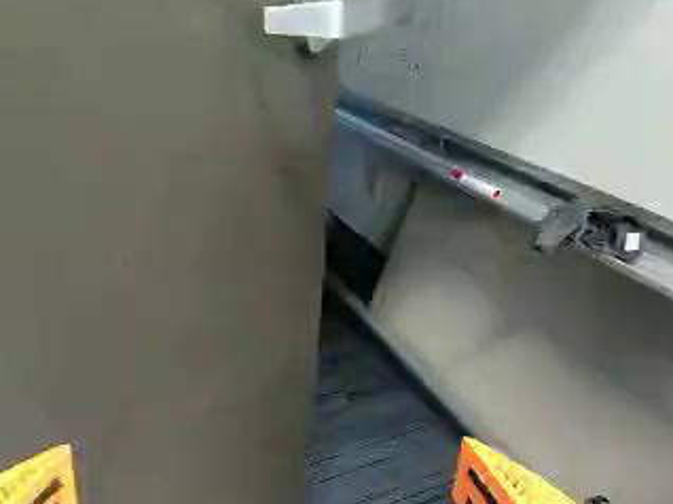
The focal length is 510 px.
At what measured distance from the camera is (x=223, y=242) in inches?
15.65

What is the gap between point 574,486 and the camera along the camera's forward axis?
111.4 cm

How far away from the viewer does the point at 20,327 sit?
217mm

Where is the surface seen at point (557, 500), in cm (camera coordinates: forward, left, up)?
(14.6, -6.3, -7.1)

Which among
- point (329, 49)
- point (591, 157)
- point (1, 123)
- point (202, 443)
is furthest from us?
point (591, 157)

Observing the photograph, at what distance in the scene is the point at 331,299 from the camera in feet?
6.202

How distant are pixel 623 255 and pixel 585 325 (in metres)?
0.306

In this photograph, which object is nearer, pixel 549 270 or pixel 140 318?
pixel 140 318

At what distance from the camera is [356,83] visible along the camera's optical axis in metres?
1.454

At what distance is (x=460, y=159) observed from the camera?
3.758 feet

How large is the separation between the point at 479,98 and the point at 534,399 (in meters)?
0.662

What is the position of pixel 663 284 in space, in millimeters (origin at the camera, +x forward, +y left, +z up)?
(770, -440, -51)

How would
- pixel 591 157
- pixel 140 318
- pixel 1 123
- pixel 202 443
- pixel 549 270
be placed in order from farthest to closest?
pixel 549 270, pixel 591 157, pixel 202 443, pixel 140 318, pixel 1 123

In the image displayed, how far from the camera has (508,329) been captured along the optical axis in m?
1.262

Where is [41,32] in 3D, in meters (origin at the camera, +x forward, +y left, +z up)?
(0.209, 0.122, 0.091)

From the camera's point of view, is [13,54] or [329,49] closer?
[13,54]

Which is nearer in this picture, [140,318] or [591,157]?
[140,318]

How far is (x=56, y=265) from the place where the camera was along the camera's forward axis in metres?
0.234

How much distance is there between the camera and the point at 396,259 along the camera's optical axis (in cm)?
166.3

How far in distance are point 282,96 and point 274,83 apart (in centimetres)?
2.2

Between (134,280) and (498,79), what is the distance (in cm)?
90.4

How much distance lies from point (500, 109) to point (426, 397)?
809mm

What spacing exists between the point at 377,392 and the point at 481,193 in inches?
27.52
